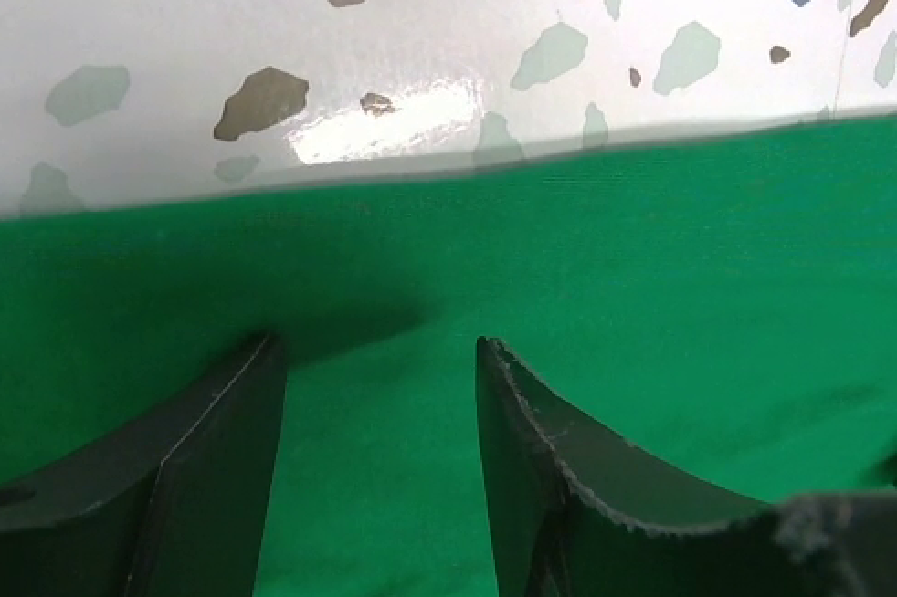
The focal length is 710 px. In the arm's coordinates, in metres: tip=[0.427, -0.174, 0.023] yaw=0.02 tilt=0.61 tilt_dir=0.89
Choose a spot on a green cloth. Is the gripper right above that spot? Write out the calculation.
Green cloth: pixel (755, 300)
Going straight down, the gripper lands at: (358, 326)
Error right in the image: about 0.129 m
Error up in the image: about -0.021 m, after correcting for the viewing angle (in raw pixels, the point is above the landing spot)
Image right, in the arm's axes = (cos(yaw), sin(yaw)) = (cos(0.02), sin(0.02)) = (1.000, 0.020)
Image up, in the arm's axes = (-sin(yaw), cos(yaw)) = (-0.020, 1.000)
Move = error right * image right + error up * image up = 0.129 * (1.000, 0.020) + (-0.021) * (-0.020, 1.000) = (0.129, -0.018) m
Goal = tip + move = (0.427, -0.174) + (0.129, -0.018) = (0.556, -0.192) m
Length of the move = sqrt(0.129^2 + (-0.018)^2) = 0.130 m
Lined up (within 0.02 m)? 0.130 >= 0.02, so no
